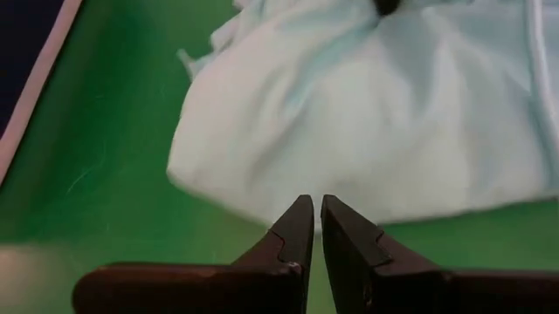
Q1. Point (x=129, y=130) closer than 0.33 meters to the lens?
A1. Yes.

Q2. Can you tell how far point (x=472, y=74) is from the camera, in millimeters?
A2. About 163 millimeters from the camera.

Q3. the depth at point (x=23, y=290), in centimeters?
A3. Point (x=23, y=290) sits about 23.0 centimeters away.

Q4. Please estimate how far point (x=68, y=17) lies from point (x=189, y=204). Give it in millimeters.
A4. Roughly 277 millimeters.

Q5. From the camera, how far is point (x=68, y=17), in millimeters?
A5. The camera is 313 millimeters from point (x=68, y=17).

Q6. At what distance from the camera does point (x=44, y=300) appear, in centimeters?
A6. Maybe 22.1 centimeters.

